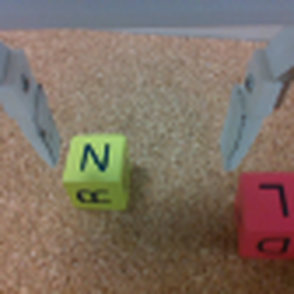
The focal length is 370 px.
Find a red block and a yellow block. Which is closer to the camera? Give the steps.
Red block: pixel (267, 215), depth ≈ 19.5 cm
Yellow block: pixel (99, 173), depth ≈ 21.7 cm
Compare the depths: 19.5 < 21.7
Answer: red block
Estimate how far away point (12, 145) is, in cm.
28.2
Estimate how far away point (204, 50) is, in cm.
33.5
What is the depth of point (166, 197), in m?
0.243
